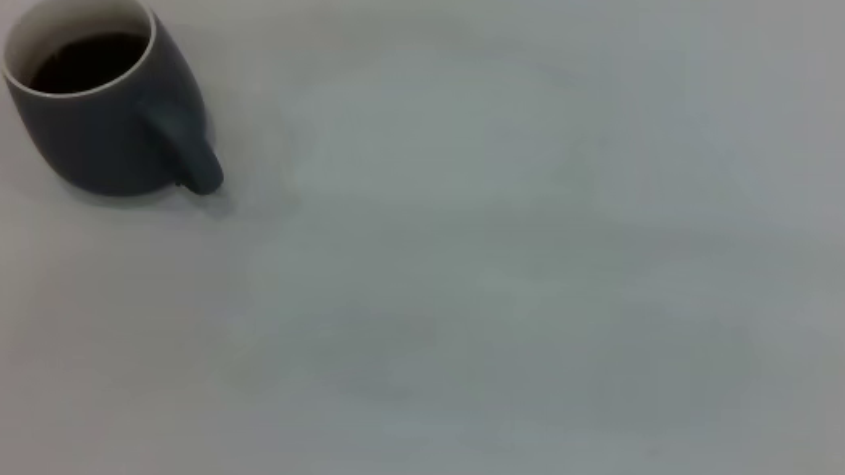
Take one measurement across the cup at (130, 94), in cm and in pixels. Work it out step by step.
True span ~ 9.4 cm
Edges: (34, 142), (187, 66)
Span in pixels = sqrt((187 - 34)**2 + (142 - 66)**2) = 171 px
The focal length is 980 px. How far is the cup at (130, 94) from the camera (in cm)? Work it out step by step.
Distance = focal length * true span / span in pixels = 980 * 9.4 / 171 = 53.9 cm
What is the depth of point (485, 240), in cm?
57.3
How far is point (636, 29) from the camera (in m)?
0.66
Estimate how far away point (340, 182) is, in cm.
59.1
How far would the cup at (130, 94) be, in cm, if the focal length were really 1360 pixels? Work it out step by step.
Distance = focal length * true span / span in pixels = 1360 * 9.4 / 171 = 74.8 cm
